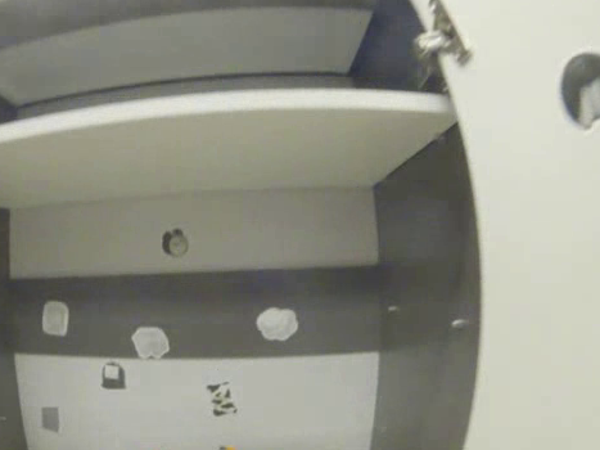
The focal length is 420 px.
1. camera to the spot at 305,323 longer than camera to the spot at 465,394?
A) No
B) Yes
B)
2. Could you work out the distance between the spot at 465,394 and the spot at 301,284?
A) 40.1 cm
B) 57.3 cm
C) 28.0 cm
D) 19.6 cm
C)
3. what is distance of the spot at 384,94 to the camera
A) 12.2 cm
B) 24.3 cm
B)
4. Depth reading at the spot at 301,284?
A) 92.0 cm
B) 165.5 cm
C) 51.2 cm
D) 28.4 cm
C)
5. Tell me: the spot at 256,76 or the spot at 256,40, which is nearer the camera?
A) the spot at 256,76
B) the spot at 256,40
B)
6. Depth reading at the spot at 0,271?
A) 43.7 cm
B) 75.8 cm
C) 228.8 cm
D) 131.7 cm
A)
